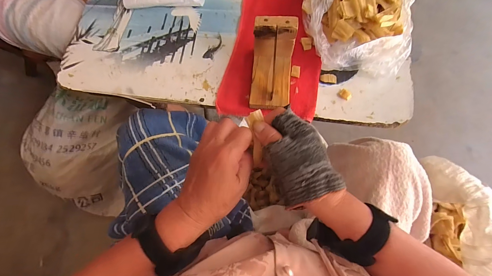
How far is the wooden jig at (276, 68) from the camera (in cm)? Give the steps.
Endpoints: (277, 16), (271, 109)
Physical size ≈ 13.5 cm
Size in the image = √((277 − 271)² + (109 − 16)²) = 93 px
Focal length ≈ 240 px
Distance = focal length × physical size / size in the image = 240 × 13.5 / 93 = 34.8 cm
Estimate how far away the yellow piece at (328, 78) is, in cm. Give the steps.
Endpoints: (319, 77), (336, 79)
Physical size ≈ 2.8 cm
Size in the image = √((336 − 319)² + (79 − 77)²) = 17 px
Distance = focal length × physical size / size in the image = 240 × 2.8 / 17 = 39.5 cm
